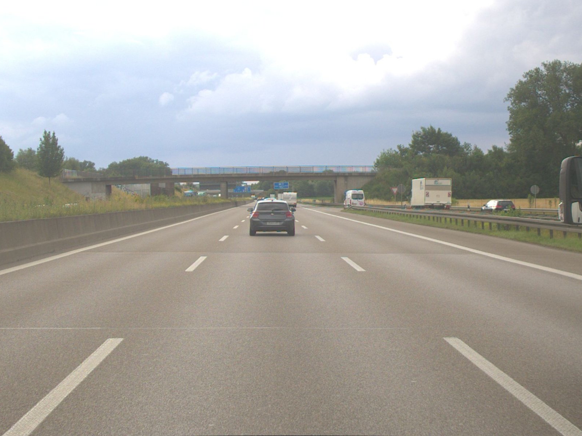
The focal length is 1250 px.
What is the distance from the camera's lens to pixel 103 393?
9.50 meters

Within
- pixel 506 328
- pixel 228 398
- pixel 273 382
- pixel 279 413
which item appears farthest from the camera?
pixel 506 328

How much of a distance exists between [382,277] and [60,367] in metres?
12.7

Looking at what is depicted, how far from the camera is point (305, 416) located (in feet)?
28.0

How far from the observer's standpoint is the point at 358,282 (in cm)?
2158

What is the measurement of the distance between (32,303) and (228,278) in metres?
5.79

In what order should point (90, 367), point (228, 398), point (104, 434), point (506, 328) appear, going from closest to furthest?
point (104, 434)
point (228, 398)
point (90, 367)
point (506, 328)

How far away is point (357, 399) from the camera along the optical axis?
30.8 ft

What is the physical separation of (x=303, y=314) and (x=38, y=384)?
20.7 ft

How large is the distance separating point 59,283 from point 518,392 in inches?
500

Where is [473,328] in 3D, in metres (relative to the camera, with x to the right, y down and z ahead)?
(2.08, 1.25, 14.19)

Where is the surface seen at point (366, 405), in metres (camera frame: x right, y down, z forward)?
(0.55, 1.36, 9.11)

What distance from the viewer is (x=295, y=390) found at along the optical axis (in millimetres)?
9660

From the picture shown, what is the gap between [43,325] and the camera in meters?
14.4

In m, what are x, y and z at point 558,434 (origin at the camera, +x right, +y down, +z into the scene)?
(1.70, 1.37, 7.96)

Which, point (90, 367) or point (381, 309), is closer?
point (90, 367)

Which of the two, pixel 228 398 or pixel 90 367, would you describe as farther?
pixel 90 367

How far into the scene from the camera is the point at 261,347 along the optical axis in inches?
487

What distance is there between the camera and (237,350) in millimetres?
12230

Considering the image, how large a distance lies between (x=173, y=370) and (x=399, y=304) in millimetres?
6889

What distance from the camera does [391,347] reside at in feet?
40.9

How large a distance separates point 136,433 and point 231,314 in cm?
777

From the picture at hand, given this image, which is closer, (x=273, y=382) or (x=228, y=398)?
(x=228, y=398)
